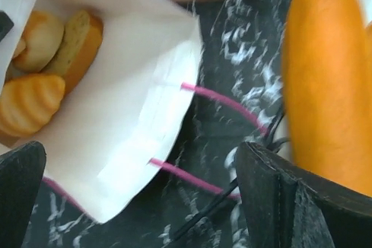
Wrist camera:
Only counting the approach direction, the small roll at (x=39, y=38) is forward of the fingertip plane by twenty-four centimetres.
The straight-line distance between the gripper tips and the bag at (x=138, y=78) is twenty centimetres.
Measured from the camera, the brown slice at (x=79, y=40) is forty centimetres away.
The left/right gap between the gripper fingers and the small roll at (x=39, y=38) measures thirteen centimetres to the left.
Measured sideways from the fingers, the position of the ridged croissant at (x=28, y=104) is thirteen centimetres to the left.
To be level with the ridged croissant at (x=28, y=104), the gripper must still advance sixteen centimetres.
